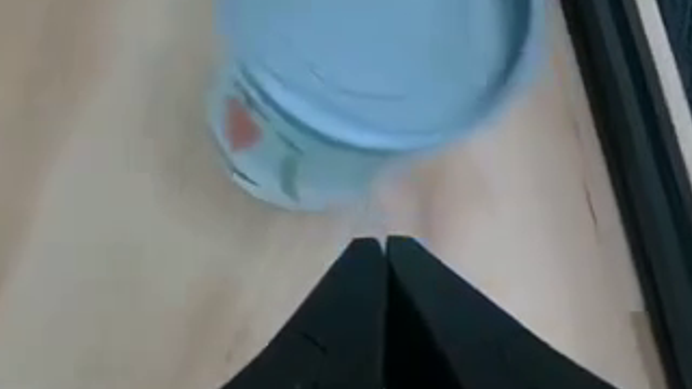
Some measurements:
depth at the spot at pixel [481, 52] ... 11.9 cm.
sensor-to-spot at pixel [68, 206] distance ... 17.7 cm.
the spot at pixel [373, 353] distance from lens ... 6.9 cm.
